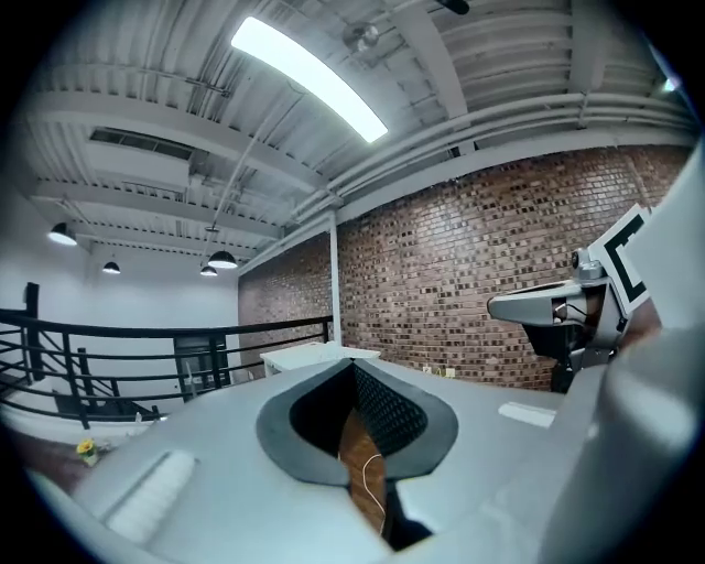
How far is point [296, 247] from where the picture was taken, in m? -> 3.23 m
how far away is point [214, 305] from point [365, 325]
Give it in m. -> 5.04 m
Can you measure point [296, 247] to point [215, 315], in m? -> 3.80 m
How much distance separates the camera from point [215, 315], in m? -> 4.29 m
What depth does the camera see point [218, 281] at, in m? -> 4.50 m
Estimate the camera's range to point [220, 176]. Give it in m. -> 1.77 m
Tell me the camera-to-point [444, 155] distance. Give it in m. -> 1.73 m
